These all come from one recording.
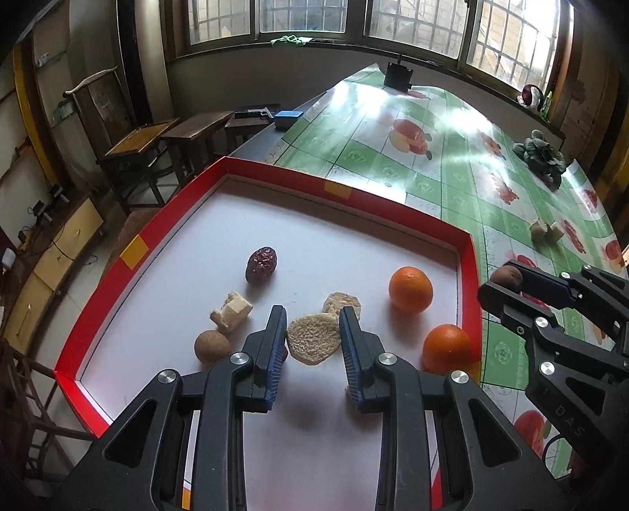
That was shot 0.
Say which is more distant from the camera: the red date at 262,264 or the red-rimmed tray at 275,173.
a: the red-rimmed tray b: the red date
a
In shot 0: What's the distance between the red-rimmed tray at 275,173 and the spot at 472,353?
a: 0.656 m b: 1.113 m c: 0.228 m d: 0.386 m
c
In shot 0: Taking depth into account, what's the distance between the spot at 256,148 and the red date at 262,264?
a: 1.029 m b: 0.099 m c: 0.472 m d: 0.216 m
d
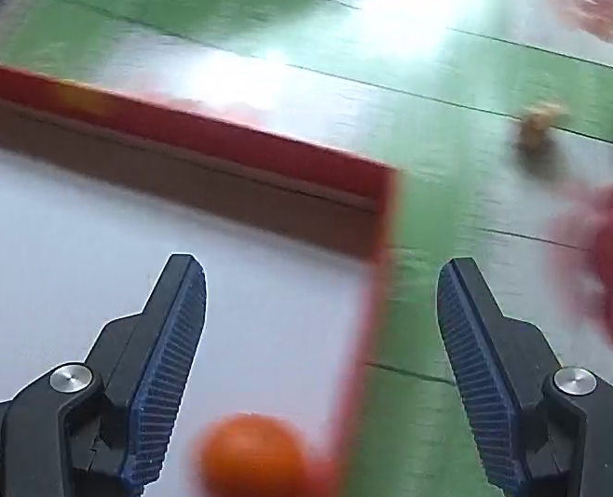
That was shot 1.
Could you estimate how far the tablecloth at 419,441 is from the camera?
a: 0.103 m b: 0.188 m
b
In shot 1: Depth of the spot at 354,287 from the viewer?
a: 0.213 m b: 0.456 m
a
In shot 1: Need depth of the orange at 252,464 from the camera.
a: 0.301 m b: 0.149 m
b
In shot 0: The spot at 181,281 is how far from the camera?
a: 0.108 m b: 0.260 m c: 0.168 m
c
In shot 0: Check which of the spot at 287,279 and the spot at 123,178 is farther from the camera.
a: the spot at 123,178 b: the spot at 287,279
a
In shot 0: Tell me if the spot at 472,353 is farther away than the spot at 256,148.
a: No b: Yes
a
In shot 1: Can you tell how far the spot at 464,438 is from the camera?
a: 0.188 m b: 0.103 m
a
